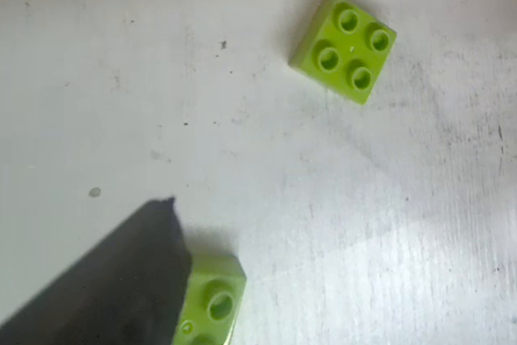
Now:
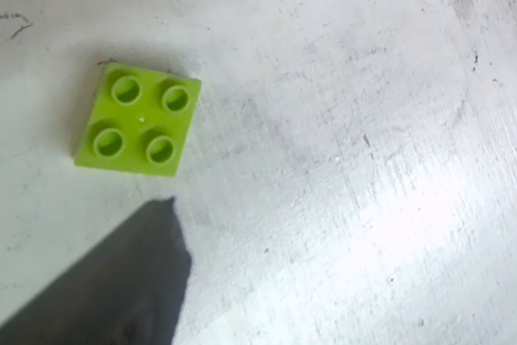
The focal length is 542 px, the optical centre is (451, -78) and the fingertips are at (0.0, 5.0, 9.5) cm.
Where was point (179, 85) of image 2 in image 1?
[383, 30]
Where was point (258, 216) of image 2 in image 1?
[406, 166]
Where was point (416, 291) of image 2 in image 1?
[515, 289]
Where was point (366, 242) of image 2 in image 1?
[483, 225]
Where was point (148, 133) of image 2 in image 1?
[354, 61]
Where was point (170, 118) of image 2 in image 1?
[372, 55]
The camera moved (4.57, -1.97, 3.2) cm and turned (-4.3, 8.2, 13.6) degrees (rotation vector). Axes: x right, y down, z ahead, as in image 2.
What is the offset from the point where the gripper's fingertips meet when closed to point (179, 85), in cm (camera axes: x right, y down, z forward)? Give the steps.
Match in image 1: (383, 30)
Lens distortion: small
Corrected for the turn = (383, 30) rotated by (4.3, -8.2, -13.6) degrees = (328, 13)
Shift in x = 328 - 179 = 149 px
Pixels from centre = 328 - 451 = -123 px
Depth = (focal length * move right - pixels from centre * move ahead) / shift = (542 * 4.57 - (-123) * 3.2) / 149 = (2476.94 - (-393.6)) / 149 = 2870.54 / 149 = 19.3 cm
Right of the camera ~ -9.7 cm
Down from the camera ~ 5.4 cm
From the fingertips = (right, down, depth) - fingertips = (-9.7, 5.4, 19.3) - (0.0, 5.0, 9.5) = (-9.7, 0.4, 9.8) cm
Would the fingertips close on that exact spot? no
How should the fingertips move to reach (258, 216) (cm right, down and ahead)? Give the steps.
Match in image 1: (406, 166)
Lens distortion: small
Corrected for the turn = (406, 166) rotated by (4.3, -8.2, -13.6) degrees = (383, 135)
Shift in x = 383 - 258 = 125 px
Pixels from centre = 383 - 451 = -68 px
Depth = (focal length * move right - pixels from centre * move ahead) / shift = (542 * 4.57 - (-68) * 3.2) / 125 = (2476.94 - (-217.6)) / 125 = 2694.54 / 125 = 21.6 cm
Right of the camera ~ -7.7 cm
Down from the camera ~ 10.9 cm
From the fingertips = (right, down, depth) - fingertips = (-7.7, 10.9, 21.6) - (0.0, 5.0, 9.5) = (-7.7, 5.9, 12.1) cm
Would the fingertips close on that exact spot? no
